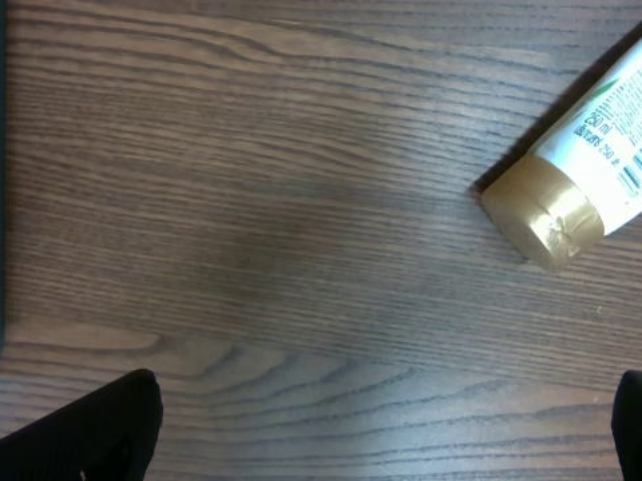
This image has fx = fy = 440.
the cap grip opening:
46 mm
